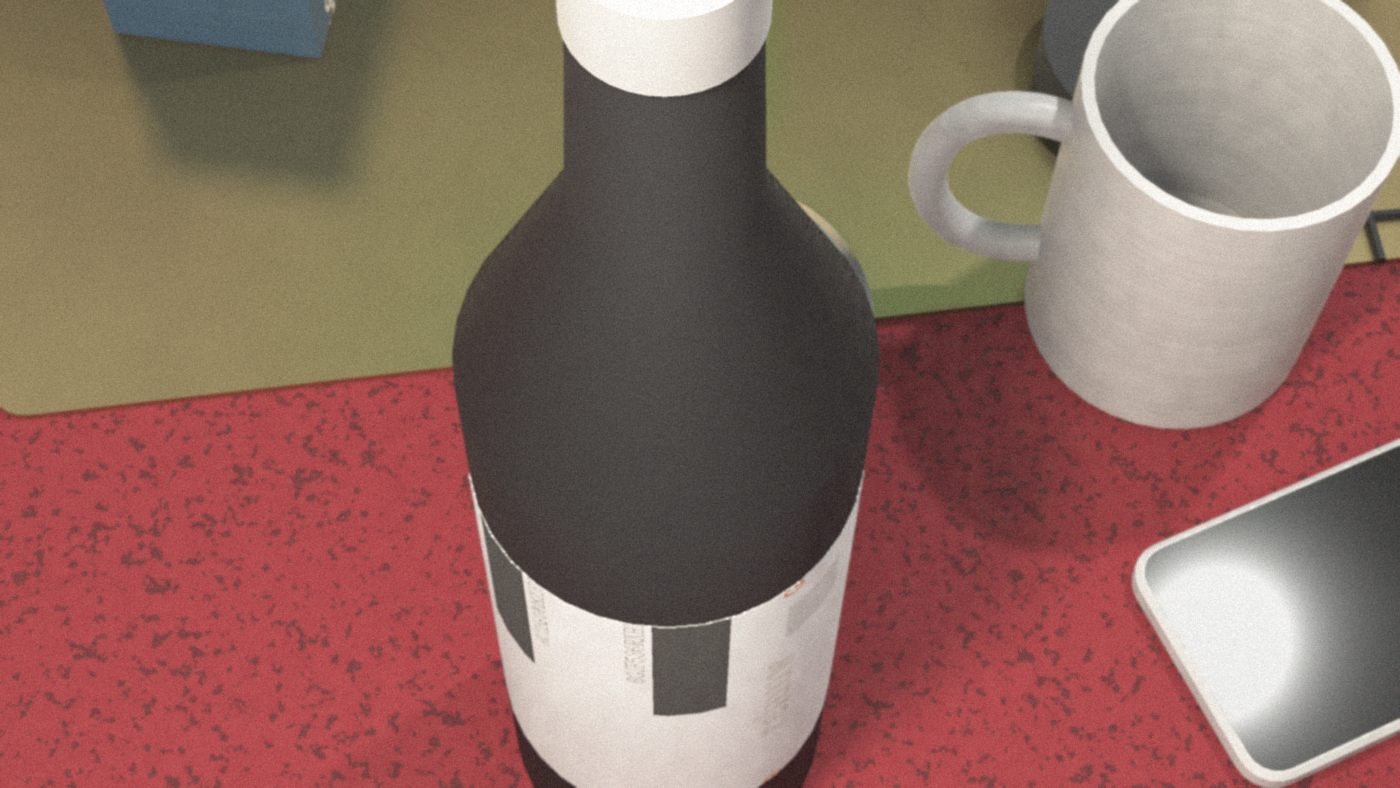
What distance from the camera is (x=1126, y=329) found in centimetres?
57.0

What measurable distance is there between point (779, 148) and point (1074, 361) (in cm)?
10.8

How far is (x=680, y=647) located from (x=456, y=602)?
0.166 metres

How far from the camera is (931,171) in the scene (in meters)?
0.571

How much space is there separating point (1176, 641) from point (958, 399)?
0.088 metres

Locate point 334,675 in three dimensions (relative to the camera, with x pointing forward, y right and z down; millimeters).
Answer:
(572, -92, 71)

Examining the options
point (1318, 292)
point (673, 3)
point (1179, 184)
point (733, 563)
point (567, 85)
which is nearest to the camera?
point (673, 3)

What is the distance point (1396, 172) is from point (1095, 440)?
125 mm

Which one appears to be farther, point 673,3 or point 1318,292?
point 1318,292

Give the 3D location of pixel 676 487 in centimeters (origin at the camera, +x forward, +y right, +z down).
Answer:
(37.8, -0.4, 1.6)

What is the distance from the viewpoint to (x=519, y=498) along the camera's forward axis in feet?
1.283

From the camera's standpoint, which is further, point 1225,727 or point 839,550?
point 1225,727

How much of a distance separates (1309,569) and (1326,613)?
0.012m

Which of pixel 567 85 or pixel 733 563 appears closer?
pixel 567 85

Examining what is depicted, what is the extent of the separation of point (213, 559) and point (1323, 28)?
1.013ft

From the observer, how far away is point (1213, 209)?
63.2cm

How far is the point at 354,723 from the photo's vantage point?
56.6 cm

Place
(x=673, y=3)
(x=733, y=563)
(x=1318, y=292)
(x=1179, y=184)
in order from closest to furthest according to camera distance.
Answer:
(x=673, y=3), (x=733, y=563), (x=1318, y=292), (x=1179, y=184)

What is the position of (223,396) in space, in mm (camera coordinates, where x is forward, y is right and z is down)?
(608, -127, 1)

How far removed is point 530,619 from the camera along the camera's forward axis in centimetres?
44.2

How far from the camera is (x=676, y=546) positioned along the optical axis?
386mm

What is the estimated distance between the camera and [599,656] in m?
0.436

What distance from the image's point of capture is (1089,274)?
565 mm
